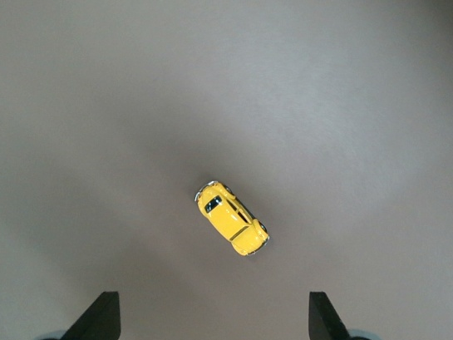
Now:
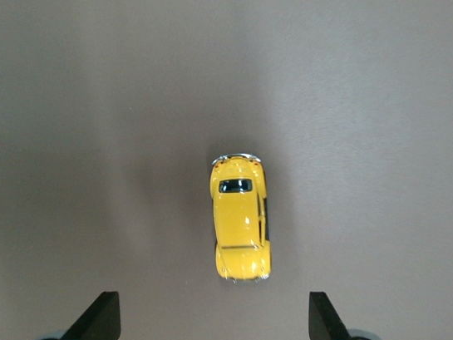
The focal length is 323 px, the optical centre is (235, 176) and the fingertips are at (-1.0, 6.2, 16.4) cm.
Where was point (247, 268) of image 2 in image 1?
[254, 242]
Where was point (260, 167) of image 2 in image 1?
[221, 184]
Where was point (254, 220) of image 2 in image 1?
[235, 214]
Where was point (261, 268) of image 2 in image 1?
[260, 235]
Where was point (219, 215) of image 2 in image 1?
[216, 224]
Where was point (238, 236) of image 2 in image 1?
[234, 227]
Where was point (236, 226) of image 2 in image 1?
[229, 223]
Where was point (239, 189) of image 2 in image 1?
[218, 203]
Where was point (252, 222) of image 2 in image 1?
[235, 215]
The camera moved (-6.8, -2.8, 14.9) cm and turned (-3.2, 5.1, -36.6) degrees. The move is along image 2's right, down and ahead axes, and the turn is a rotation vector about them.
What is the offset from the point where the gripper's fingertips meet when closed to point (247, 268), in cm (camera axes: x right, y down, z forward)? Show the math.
Match in image 1: (254, 242)
Lens distortion: small
Corrected for the turn = (254, 242) rotated by (3.2, -5.1, 36.6) degrees = (190, 214)
Disparity in x = 190 - 247 = -57 px
Pixels from centre = 190 - 235 = -45 px
Depth = (focal length × move right - pixels from centre × move ahead) / disparity = (323 × (-6.8) - (-45) × 14.9) / (-57) = (-2196.4 - (-670.5)) / (-57) = -1525.9 / (-57) = 26.8 cm
Right of the camera = (x - centre x) × depth / focal length = (247 - 235) × 26.8 / 323 = 1.0 cm
Down from the camera = (y - centre y) × depth / focal length = (268 - 176) × 26.8 / 323 = 7.6 cm
Offset = (right, down, depth) - fingertips = (1.0, 7.6, 26.8) - (-1.0, 6.2, 16.4) = (2.0, 1.4, 10.4) cm
Between the fingers? no
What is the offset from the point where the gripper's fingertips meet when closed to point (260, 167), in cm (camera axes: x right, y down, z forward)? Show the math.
Match in image 1: (221, 184)
Lens distortion: small
Corrected for the turn = (221, 184) rotated by (3.2, -5.1, 36.6) degrees = (197, 148)
Disparity in x = 197 - 260 = -63 px
Pixels from centre = 197 - 235 = -38 px
Depth = (focal length × move right - pixels from centre × move ahead) / disparity = (323 × (-6.8) - (-38) × 14.9) / (-63) = (-2196.4 - (-566.2)) / (-63) = -1630.2 / (-63) = 25.9 cm
Right of the camera = (x - centre x) × depth / focal length = (260 - 235) × 25.9 / 323 = 2.0 cm
Down from the camera = (y - centre y) × depth / focal length = (167 - 176) × 25.9 / 323 = -0.7 cm
Offset = (right, down, depth) - fingertips = (2.0, -0.7, 25.9) - (-1.0, 6.2, 16.4) = (3.0, -6.9, 9.5) cm
Between the fingers? no
